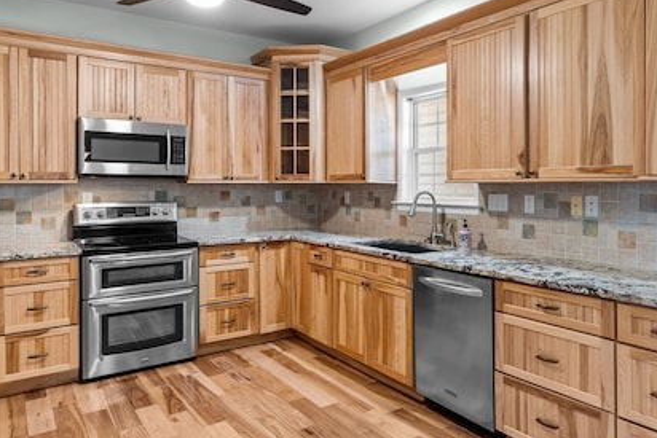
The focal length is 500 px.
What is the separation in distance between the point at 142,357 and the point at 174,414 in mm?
794

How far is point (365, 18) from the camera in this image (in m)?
4.03

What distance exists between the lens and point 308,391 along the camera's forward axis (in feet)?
10.5

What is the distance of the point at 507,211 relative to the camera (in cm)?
301

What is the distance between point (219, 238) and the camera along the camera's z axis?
404 centimetres

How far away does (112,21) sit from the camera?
4.03m

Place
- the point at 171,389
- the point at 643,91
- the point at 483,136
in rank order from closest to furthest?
the point at 643,91, the point at 483,136, the point at 171,389

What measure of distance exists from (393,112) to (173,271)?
202 cm

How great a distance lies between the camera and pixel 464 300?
99.9 inches

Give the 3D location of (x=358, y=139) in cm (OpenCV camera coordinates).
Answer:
(24, -63, 391)

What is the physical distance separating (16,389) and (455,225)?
2.94 meters

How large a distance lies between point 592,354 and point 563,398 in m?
0.26

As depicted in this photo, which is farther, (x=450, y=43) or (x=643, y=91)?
(x=450, y=43)

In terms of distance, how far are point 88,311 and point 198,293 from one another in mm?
713

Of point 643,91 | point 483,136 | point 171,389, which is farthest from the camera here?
point 171,389

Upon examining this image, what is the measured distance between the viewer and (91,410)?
3.07 metres

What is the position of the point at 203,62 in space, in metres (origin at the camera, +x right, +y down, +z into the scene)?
(-0.98, -1.25, 4.06)

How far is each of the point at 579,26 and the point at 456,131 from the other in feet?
3.02

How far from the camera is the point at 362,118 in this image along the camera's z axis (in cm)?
385

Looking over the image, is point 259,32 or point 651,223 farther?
point 259,32

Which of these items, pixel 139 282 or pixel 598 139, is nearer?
pixel 598 139

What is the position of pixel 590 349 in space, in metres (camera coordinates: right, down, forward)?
(1.06, 0.53, 1.97)

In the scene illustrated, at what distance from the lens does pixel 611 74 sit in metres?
2.14
